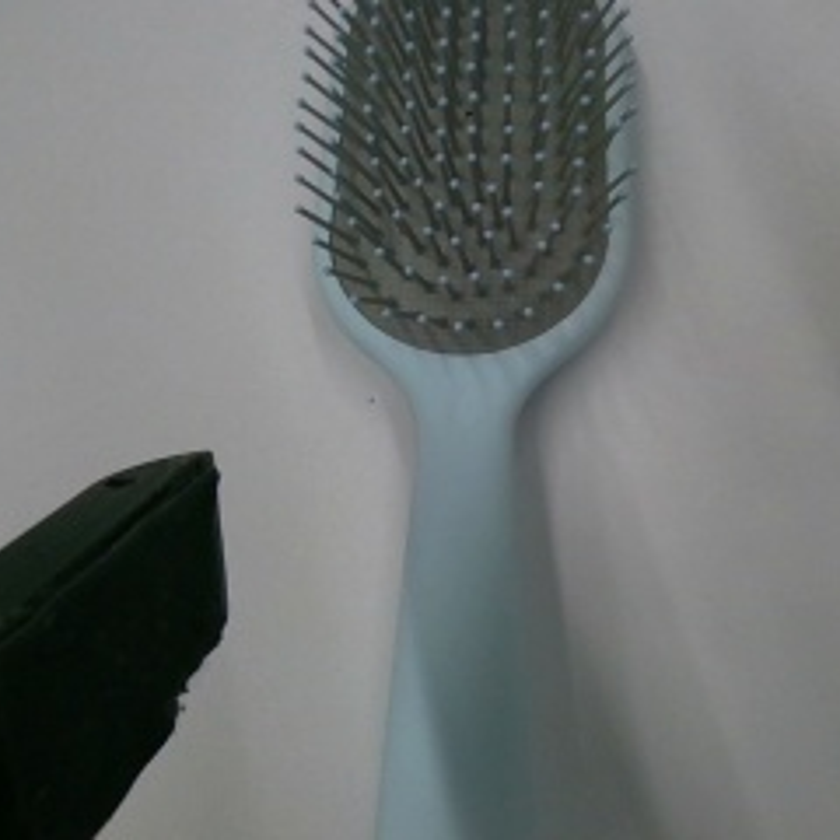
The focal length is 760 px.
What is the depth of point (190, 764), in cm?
15.8
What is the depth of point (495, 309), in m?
0.161
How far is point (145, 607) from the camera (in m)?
0.072
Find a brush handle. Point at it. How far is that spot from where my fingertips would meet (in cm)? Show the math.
Where the fingertips would meet: pixel (577, 464), depth ≈ 11.2 cm
Brush handle: pixel (460, 743), depth ≈ 14.4 cm
Ahead = object depth - fingertip depth = 14.4 - 11.2 = 3.2 cm
Right of the fingertips ≈ -2.0 cm
Down from the fingertips ≈ 5.5 cm
Total distance = √(ahead² + right² + down²) = √(3.2² + (-2.0)² + 5.5²) = 6.7 cm
